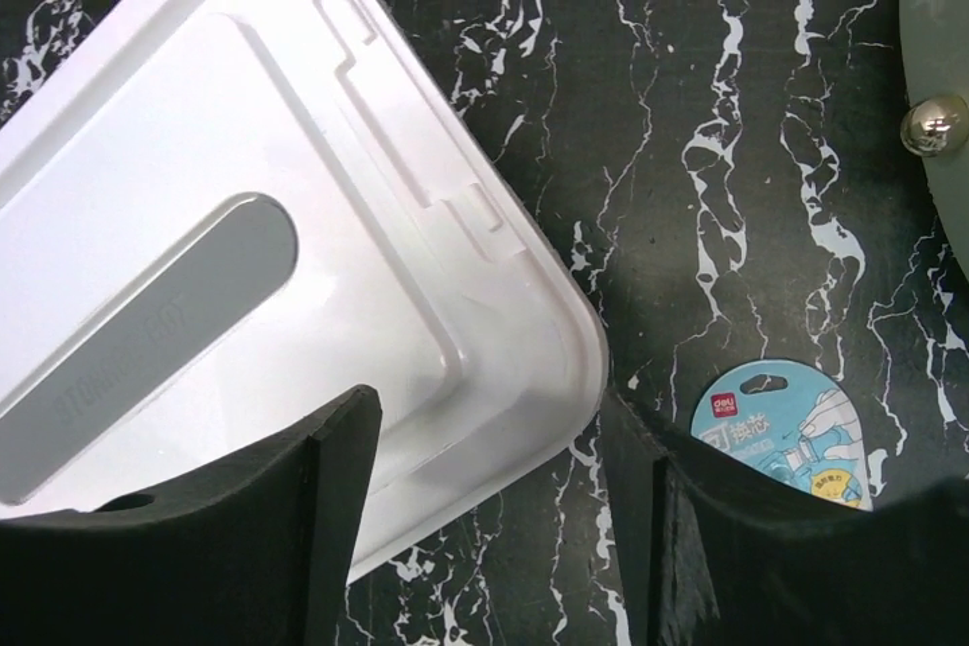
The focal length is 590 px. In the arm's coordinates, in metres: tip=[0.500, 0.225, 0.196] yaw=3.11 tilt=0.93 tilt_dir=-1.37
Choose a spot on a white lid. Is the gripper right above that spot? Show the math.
White lid: pixel (240, 121)
Where the gripper would land: (506, 391)
Offset right in the image ≈ -0.089 m
Offset up in the image ≈ 0.085 m
Image right, in the arm's axes = (cos(yaw), sin(yaw)) = (cos(3.11), sin(3.11)) = (-1.000, 0.032)
Image up, in the arm's axes = (-sin(yaw), cos(yaw)) = (-0.032, -1.000)
Move = offset right * image right + offset up * image up = -0.089 * (-1.000, 0.032) + 0.085 * (-0.032, -1.000) = (0.086, -0.088) m
Target = tip + move = (0.500, 0.225) + (0.086, -0.088) = (0.586, 0.137) m
Length of the move = sqrt(0.086^2 + (-0.088)^2) = 0.123 m
Lined up (within 0.02 m)? 0.123 >= 0.02, so no
